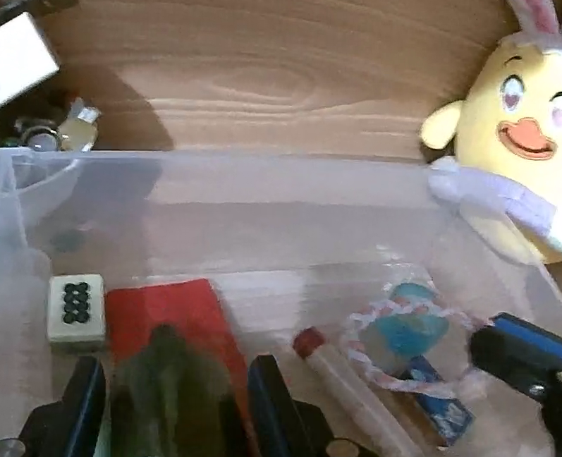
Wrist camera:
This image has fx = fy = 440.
### how far away is point (x=126, y=298) from the camera in this shot
(Unit: centimetres) Digits only.
19.6

### How far is it from point (x=501, y=446) over to point (x=189, y=82) in centimetres? Digits only.
29.7

### Estimate, in the real 3D scene, the distance from point (x=125, y=54) to point (x=264, y=151). (Unit: centimetres) Digits only.
13.3

### What's the depth to point (x=189, y=82) in centimetres? Digits only.
27.6

